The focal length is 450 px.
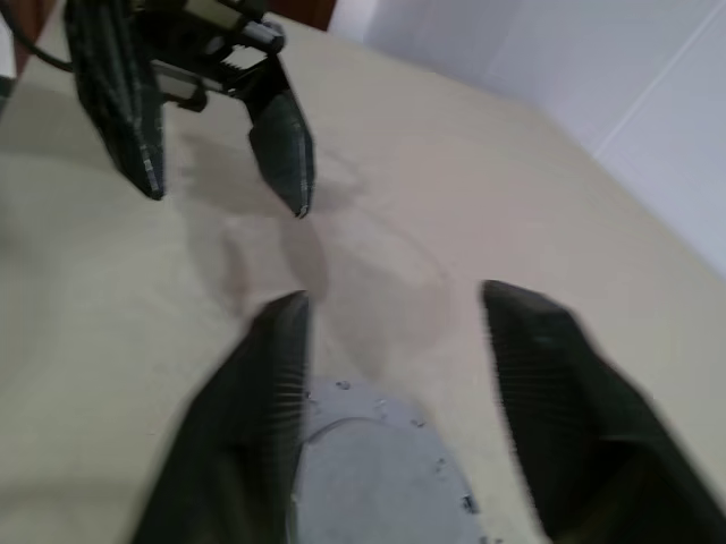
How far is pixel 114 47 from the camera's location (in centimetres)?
13.0

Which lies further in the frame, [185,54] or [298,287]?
[298,287]

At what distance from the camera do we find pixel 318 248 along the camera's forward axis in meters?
0.272

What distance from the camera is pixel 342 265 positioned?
10.67 inches

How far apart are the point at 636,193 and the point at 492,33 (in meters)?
0.387

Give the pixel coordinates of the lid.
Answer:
[370, 464]

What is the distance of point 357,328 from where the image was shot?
0.242 m

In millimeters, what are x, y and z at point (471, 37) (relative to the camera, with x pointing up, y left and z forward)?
(426, -209, 811)

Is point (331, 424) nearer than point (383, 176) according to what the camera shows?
Yes

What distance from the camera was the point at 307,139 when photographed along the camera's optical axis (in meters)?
0.176

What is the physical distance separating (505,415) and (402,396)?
0.446 feet

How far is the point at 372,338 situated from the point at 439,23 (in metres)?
0.800

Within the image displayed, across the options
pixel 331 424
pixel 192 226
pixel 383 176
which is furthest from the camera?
pixel 383 176

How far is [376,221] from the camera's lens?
0.315 m

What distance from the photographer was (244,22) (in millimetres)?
175

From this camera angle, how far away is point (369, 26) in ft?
3.059

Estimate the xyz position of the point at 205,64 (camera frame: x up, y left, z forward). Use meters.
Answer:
(0.085, 0.062, 0.183)

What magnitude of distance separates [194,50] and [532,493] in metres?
0.187
